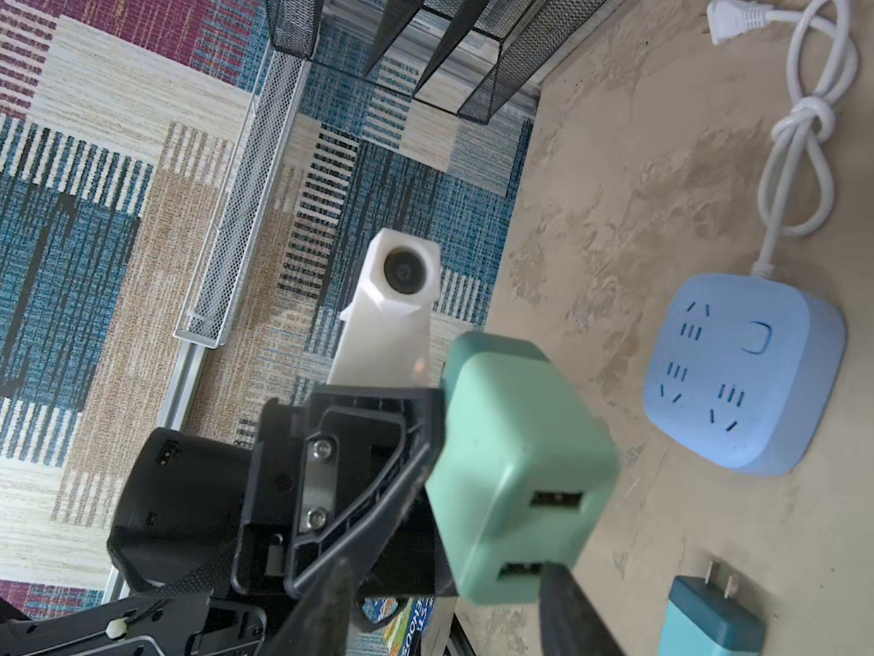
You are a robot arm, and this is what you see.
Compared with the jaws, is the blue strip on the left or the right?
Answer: right
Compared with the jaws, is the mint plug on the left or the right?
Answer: right
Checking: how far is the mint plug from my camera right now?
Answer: 8.8 cm
